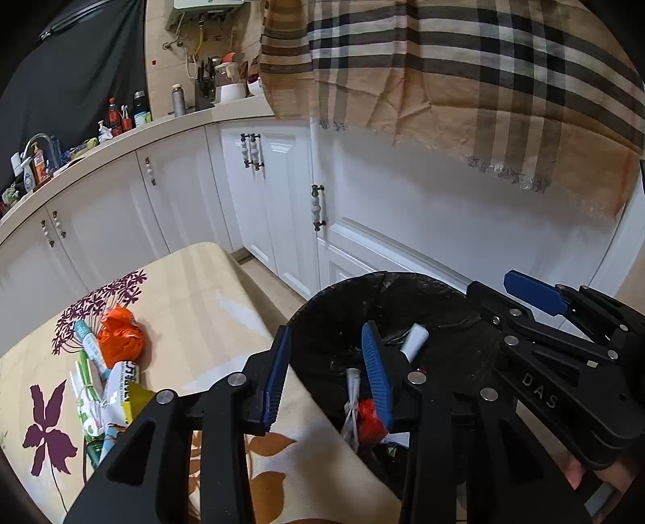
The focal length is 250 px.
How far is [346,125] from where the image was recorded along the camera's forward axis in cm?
33.3

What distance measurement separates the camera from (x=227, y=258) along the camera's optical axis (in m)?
0.249

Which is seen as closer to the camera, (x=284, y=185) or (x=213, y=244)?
(x=213, y=244)

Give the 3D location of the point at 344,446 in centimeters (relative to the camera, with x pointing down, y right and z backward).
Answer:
(9.7, 1.0, -11.1)

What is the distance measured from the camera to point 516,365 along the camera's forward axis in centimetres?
7.0

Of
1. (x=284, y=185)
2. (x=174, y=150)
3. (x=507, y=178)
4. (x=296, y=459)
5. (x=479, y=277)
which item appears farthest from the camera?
(x=174, y=150)

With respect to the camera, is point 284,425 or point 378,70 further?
point 378,70

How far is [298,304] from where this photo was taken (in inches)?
38.42

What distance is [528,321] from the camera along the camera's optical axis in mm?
87

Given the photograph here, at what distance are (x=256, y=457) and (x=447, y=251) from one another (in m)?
0.393

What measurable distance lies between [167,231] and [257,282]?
47.6 centimetres

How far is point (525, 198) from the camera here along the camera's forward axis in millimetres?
237

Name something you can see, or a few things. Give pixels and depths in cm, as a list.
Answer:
- table (194, 298): 20.1 cm
- thin white wrapper (352, 399): 27.4 cm

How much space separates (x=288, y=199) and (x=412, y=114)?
0.471 metres

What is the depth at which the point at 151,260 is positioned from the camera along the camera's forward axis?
0.874 m

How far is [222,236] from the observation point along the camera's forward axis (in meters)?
1.092

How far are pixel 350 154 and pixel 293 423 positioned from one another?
447 millimetres

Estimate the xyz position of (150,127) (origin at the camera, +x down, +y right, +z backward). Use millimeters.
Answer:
(-510, -628, -607)
